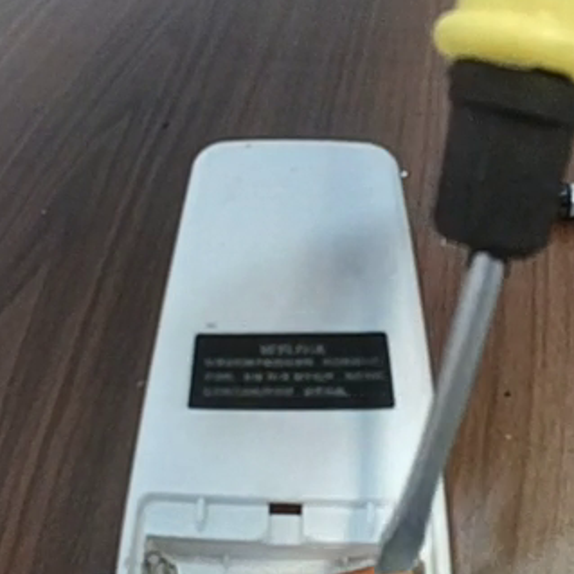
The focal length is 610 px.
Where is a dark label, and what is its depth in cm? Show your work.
Pixel: (256, 369)
Endpoints: (193, 371), (389, 371)
Span in pixels = 389 - 193 = 196 px
Actual span ~ 3.6 cm
Depth = focal length * actual span / span in pixels = 610 * 3.6 / 196 = 11.2 cm
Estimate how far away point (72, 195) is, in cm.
21.7
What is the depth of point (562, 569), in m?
0.10
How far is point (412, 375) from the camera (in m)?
0.11
